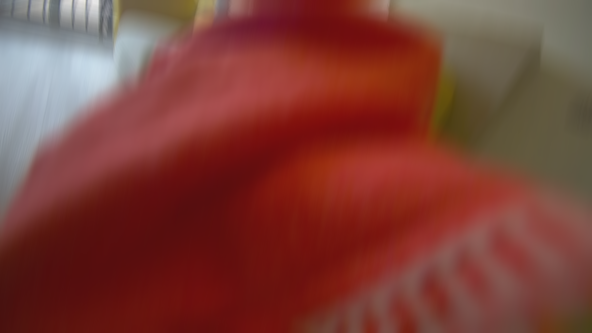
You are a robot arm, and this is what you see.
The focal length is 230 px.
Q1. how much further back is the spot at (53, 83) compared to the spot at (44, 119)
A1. 25.6 cm

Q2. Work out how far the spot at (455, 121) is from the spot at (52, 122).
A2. 149.0 cm

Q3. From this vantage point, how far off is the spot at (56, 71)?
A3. 124.5 cm

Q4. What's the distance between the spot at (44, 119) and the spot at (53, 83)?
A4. 43.0 cm

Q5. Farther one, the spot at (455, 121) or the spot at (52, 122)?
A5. The spot at (52, 122)

